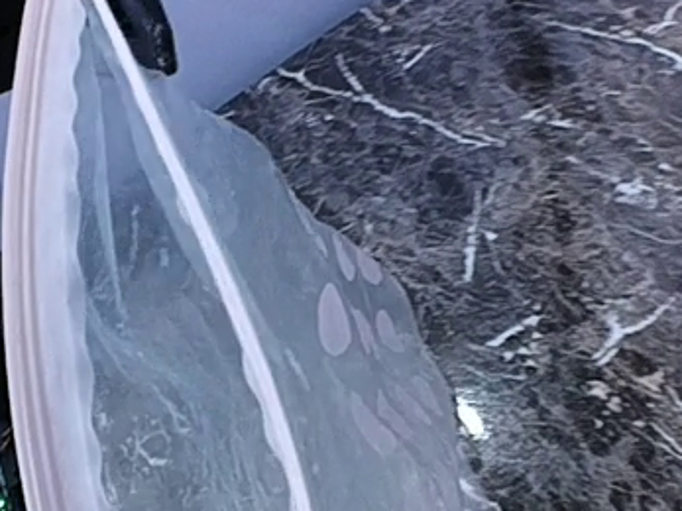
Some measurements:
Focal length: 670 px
Give me the range from the camera to pixel (637, 287). Answer in mm. A rough figure will do. Answer: ~417 mm
How far apart are pixel (429, 52) and pixel (384, 99) in real space, point to point in mm? A rough figure will do. Answer: ~72 mm
Of pixel (519, 348) and pixel (511, 144), which sits deeper in the scene? Answer: pixel (511, 144)
Depth estimate for pixel (177, 83), please. Answer in mm. A rough figure will do. Answer: ~694 mm
What's the depth of pixel (384, 99) in this frame in mm? A rough figure will do. Answer: ~616 mm
Straight-line distance, pixel (511, 144) to pixel (519, 348) in mm? A rough figure will do. Answer: ~184 mm
How far into the scene is pixel (6, 59), counting from the camera in mm? A rough figure will do. Answer: ~200 mm
At what distance from the camera does pixel (429, 52) appear in mm? A rough figure will do. Answer: ~634 mm
